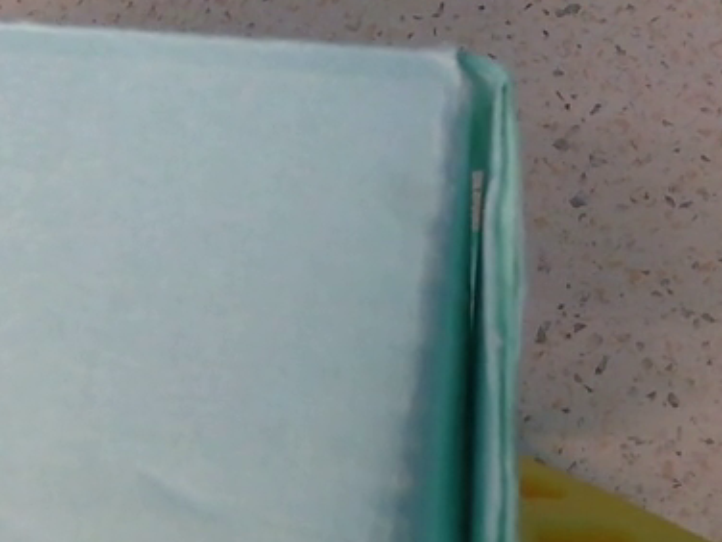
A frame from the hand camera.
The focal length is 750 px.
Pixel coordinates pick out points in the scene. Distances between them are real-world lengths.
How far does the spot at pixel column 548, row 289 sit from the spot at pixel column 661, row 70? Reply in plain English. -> It's about 71 millimetres.
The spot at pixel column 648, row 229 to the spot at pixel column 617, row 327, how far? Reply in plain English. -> They're about 27 millimetres apart.
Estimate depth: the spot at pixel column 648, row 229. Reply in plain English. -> The camera is 185 millimetres from the spot at pixel column 648, row 229.
